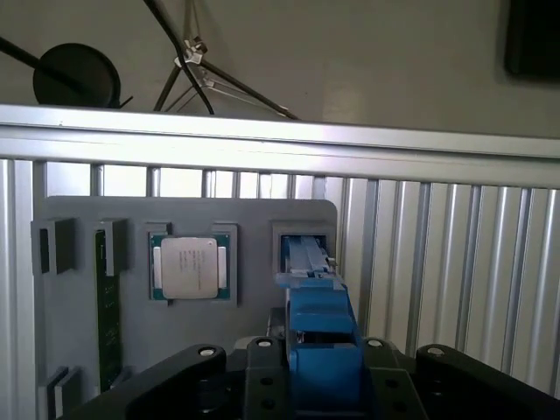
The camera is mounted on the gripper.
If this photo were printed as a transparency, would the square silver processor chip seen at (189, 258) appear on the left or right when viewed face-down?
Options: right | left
right

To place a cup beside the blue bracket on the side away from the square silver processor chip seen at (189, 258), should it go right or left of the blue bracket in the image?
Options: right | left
right

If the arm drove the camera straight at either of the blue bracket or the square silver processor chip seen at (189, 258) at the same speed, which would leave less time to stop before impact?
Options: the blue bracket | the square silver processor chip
the blue bracket

